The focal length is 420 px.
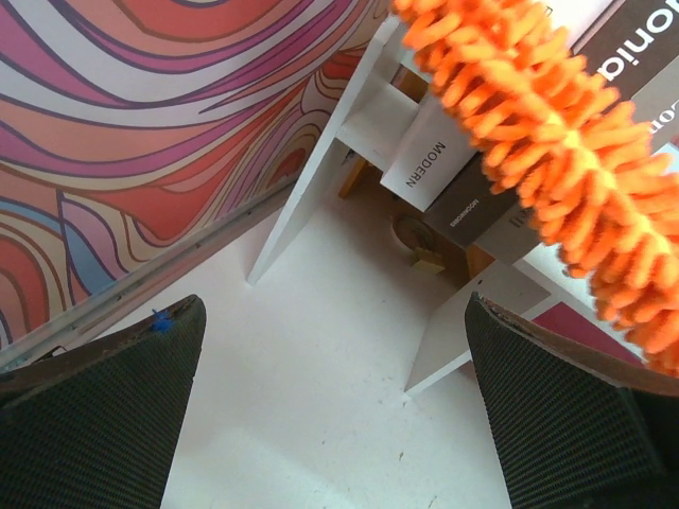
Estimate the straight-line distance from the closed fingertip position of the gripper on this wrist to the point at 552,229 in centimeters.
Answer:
12.8

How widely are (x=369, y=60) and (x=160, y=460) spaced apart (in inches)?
11.27

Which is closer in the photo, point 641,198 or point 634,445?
point 634,445

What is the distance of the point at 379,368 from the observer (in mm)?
532

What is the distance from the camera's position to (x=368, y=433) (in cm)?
47.1

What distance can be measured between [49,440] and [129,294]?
47.9 cm

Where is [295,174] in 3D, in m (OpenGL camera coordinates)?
(-0.082, 0.147, -0.770)

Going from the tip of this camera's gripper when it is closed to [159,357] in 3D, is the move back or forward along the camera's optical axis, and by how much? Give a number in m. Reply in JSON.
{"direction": "back", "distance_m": 0.039}

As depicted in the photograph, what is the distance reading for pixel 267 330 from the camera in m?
0.493

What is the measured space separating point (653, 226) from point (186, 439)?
39.3 cm

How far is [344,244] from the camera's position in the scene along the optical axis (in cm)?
64.3

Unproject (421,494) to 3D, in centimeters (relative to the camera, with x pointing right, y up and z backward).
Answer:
(9.0, -26.4, -45.3)

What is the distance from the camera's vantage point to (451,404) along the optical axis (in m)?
0.548

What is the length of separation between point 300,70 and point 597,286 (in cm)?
42.5

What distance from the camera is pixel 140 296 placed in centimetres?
46.3

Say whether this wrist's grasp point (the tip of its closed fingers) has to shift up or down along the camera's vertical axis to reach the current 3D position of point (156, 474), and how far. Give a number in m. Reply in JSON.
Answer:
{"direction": "down", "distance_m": 0.040}

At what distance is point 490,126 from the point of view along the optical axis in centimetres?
20.1

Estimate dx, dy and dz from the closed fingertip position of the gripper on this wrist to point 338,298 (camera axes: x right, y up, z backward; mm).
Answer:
(1, -43, -423)

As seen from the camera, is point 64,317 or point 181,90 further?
point 64,317

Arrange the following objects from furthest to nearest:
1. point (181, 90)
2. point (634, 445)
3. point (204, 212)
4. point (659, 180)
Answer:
point (204, 212)
point (181, 90)
point (659, 180)
point (634, 445)

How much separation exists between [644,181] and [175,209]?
454mm

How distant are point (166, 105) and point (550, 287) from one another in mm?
371

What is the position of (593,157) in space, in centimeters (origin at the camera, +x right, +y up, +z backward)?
(11.7, 4.5, -19.0)

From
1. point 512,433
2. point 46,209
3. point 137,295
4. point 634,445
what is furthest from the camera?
point 137,295

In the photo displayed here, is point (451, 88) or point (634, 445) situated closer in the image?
point (634, 445)

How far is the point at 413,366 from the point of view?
22.00 inches

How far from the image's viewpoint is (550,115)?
190mm
